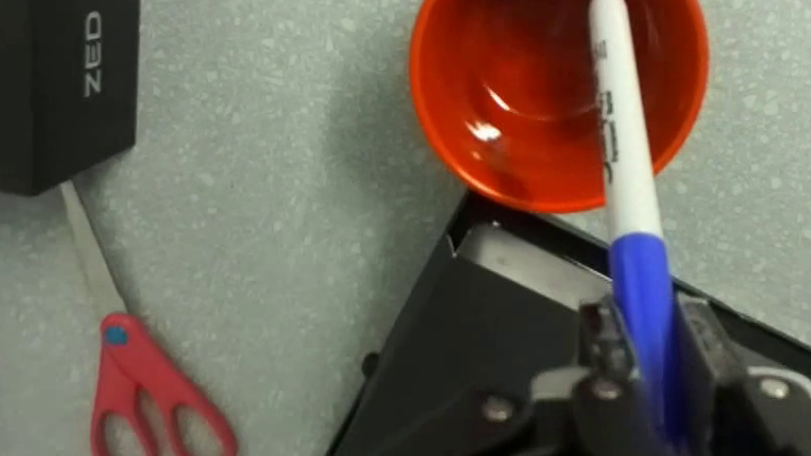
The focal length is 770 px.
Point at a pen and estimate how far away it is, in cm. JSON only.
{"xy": [638, 253], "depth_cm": 17.2}
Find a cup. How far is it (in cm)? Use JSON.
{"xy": [502, 67], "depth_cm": 30.1}
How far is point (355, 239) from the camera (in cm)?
34.5
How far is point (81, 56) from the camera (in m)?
0.274
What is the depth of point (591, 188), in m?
0.257
